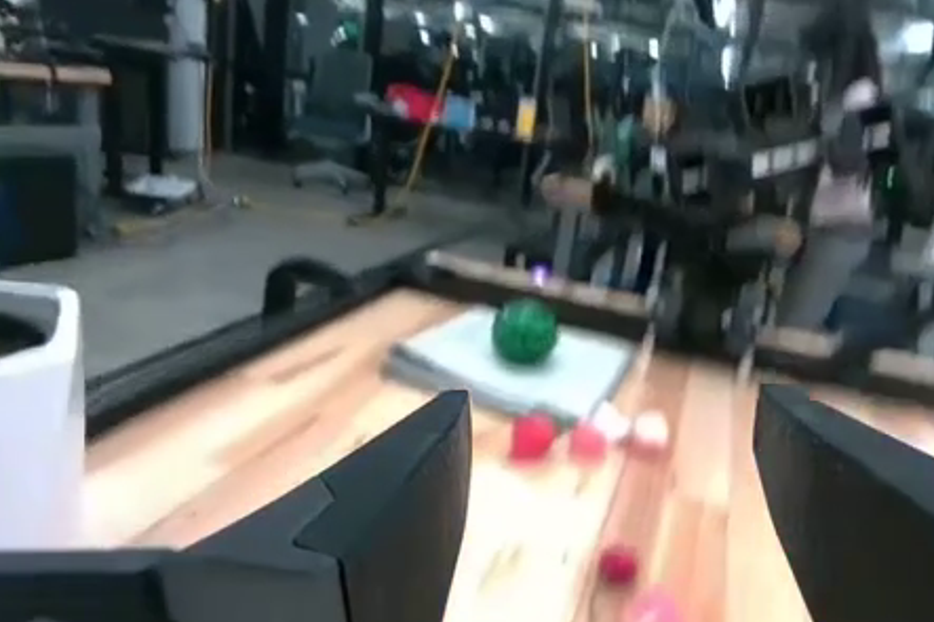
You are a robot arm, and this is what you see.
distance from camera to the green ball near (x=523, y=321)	0.63 metres.
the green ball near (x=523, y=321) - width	0.06 metres.
